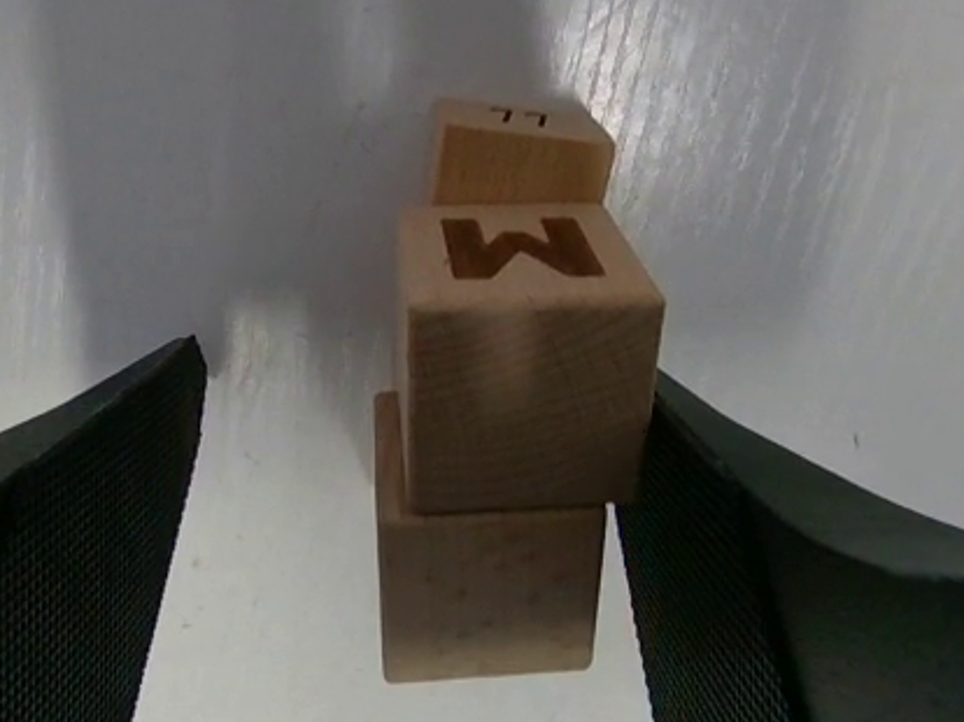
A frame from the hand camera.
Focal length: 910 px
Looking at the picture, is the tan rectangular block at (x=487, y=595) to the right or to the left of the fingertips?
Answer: right
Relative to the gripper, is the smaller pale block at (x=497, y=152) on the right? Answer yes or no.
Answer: yes
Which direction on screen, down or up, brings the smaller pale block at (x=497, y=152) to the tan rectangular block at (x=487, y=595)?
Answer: down
